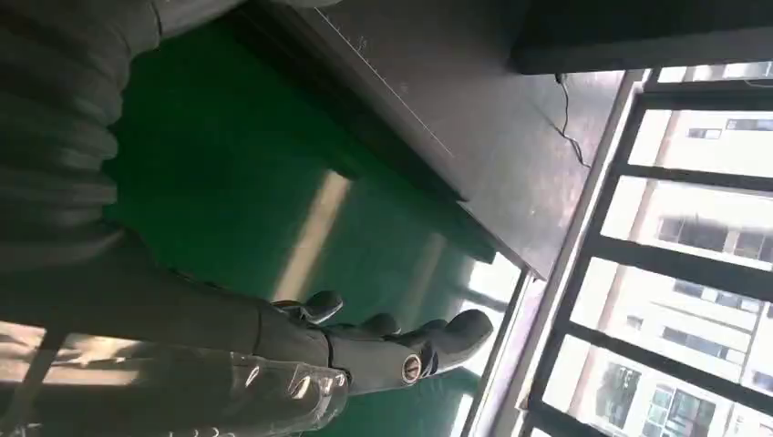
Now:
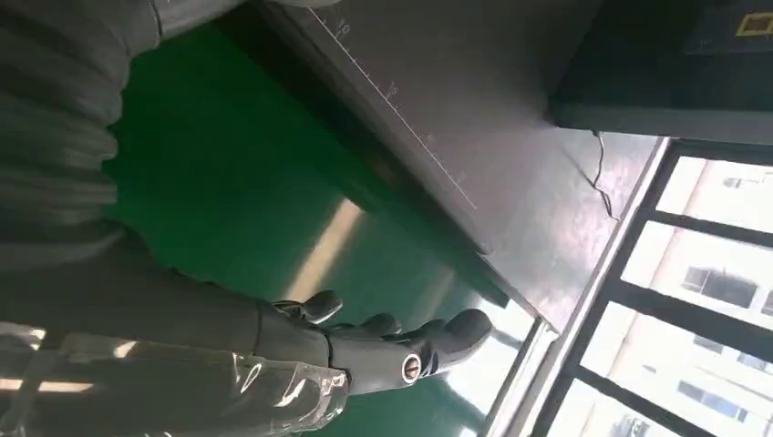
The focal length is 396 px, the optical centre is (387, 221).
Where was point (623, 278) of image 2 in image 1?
[602, 232]
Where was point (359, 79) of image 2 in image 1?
[330, 34]
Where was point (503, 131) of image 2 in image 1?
[471, 81]
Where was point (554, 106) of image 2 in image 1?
[516, 52]
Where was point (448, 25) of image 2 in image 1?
out of view
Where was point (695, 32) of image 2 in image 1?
out of view
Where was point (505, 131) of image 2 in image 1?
[473, 81]
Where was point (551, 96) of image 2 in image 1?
[513, 43]
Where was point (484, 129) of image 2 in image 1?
[453, 80]
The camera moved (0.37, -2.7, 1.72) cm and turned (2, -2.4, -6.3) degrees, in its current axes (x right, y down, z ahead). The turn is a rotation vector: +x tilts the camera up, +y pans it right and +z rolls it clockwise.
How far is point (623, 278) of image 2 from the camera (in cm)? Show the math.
Same point in image 1: (602, 232)
Lens distortion: small
Without the rotation = (602, 232) rotated by (-2, 2.4, 6.3) degrees = (621, 271)
Disparity in y = 271 - 278 = -7 px, too small to triangulate
Depth by eye: about 244.4 cm
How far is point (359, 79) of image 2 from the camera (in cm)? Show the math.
Same point in image 1: (330, 34)
Lens distortion: small
Without the rotation = (330, 34) rotated by (-2, 2.4, 6.3) degrees = (367, 47)
Disparity in y = 47 - 79 = -32 px
Pixels from centre = 47 - 221 = -174 px
Depth = (focal length * move down - pixels from centre * move ahead) / disparity = (396 * (-2.7) - (-174) * 1.72) / (-32) = (-1069.2 - (-299.28)) / (-32) = -769.92 / (-32) = 24.1 cm
